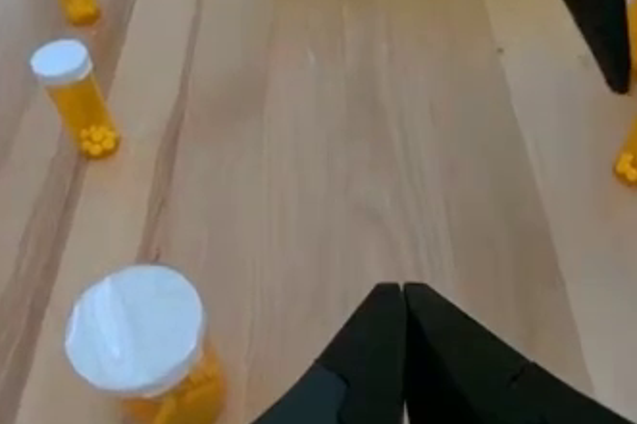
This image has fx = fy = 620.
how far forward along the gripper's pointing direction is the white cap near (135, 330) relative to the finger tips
Estimated 7.7 cm.

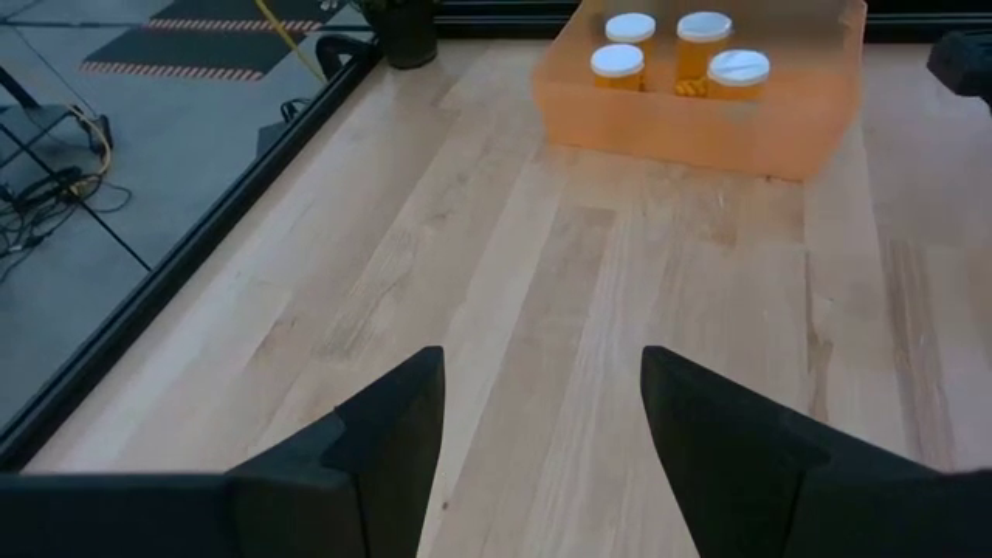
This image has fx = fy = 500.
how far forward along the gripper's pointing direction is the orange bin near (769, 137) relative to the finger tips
Estimated 30.1 cm.

